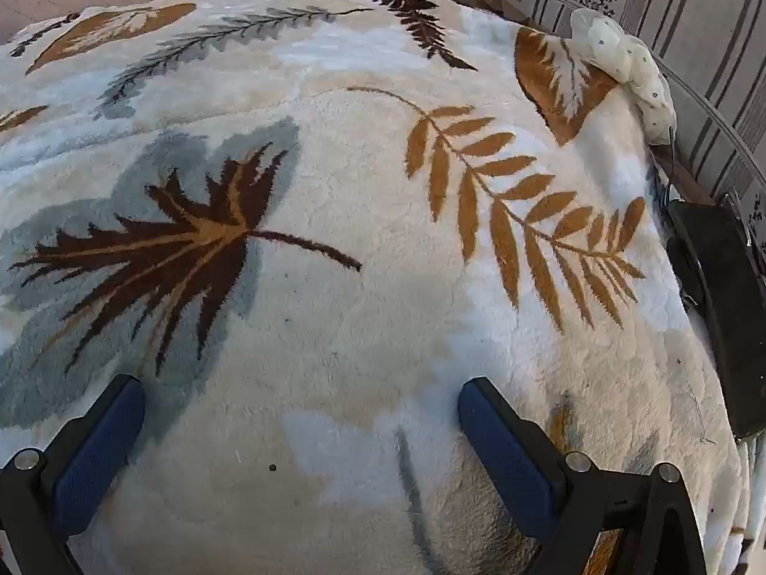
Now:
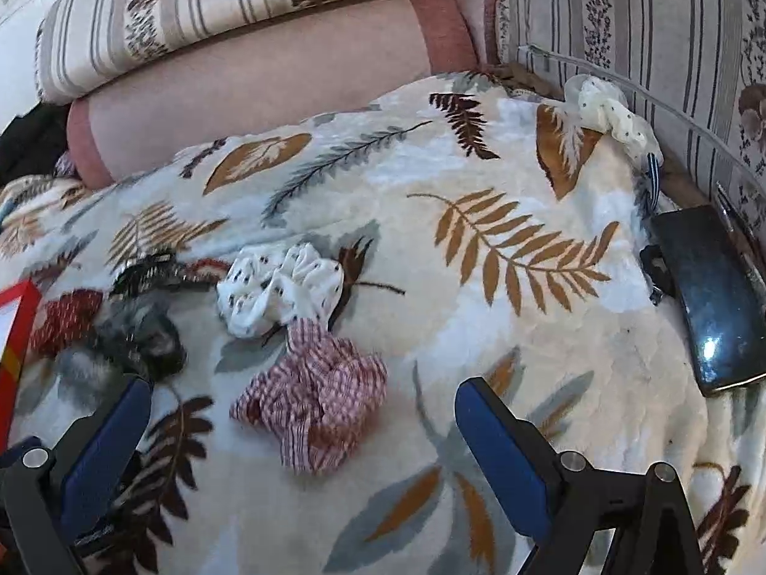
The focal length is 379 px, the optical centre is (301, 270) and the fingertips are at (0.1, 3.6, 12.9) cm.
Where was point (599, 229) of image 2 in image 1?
[621, 202]
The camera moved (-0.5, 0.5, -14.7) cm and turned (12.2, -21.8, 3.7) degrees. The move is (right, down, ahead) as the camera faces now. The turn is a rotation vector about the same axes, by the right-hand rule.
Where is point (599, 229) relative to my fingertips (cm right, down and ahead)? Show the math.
In image 1: (621, 202)
Lens distortion: too large to triangulate
Estimated depth ~ 23.4 cm
Right of the camera ~ 23.9 cm
Down from the camera ~ -3.3 cm
From the fingertips = (right, down, depth) - fingertips = (23.9, -3.3, 23.4) - (0.1, 3.6, 12.9) = (23.8, -6.9, 10.5) cm
Is that point where the fingertips would close? no
